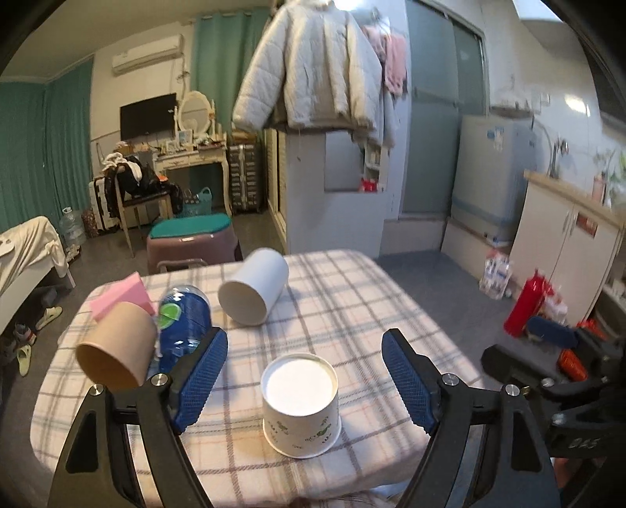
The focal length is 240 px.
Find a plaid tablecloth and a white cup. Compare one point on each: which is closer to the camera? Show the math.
Plaid tablecloth: at (344, 313), depth ≈ 33.5 cm
White cup: at (254, 291), depth ≈ 28.2 cm
Depths: 28.2 < 33.5
Closer: white cup
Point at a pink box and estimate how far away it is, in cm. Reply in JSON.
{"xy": [125, 295], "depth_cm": 27.4}
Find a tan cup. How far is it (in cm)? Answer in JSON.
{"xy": [117, 352], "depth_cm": 16.6}
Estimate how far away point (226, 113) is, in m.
2.120
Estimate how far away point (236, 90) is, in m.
2.023
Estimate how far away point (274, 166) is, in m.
1.898
